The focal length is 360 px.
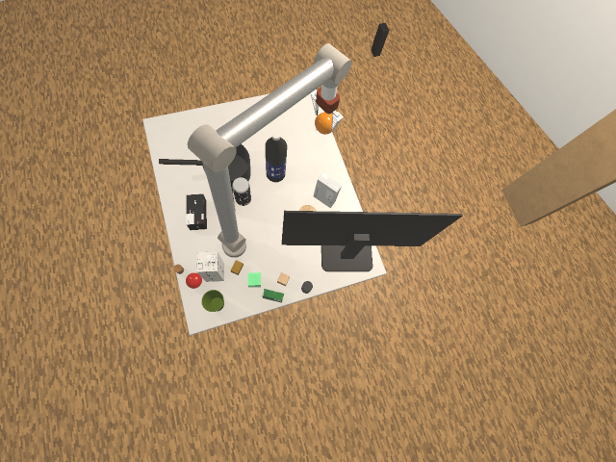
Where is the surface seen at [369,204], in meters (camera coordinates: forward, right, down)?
(2.452, 0.415, -0.180)

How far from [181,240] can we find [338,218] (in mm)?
731

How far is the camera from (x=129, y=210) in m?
2.286

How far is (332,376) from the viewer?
2084mm

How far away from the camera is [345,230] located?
1261 mm

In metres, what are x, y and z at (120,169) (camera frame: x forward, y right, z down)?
(2.367, -1.225, -0.400)

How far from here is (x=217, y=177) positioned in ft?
2.958

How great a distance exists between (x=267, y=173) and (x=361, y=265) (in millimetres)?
575

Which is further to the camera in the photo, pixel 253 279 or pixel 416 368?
pixel 416 368

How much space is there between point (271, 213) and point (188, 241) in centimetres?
37.1

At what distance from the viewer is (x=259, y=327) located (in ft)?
6.998

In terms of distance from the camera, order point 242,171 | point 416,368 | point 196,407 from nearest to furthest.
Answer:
point 242,171
point 196,407
point 416,368

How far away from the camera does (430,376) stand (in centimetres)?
213.4

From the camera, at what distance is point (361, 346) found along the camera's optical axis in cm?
215.3

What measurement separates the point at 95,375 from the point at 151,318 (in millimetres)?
401

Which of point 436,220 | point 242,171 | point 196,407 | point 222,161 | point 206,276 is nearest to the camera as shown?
point 222,161

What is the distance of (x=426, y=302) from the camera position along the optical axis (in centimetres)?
227.4

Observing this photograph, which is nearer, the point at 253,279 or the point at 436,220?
the point at 436,220

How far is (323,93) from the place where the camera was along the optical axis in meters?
1.136

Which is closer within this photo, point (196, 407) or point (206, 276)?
point (206, 276)

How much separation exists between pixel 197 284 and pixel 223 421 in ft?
3.241

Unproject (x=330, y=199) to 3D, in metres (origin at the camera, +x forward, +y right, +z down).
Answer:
(1.546, 0.097, -0.134)

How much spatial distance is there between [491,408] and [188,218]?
78.91 inches
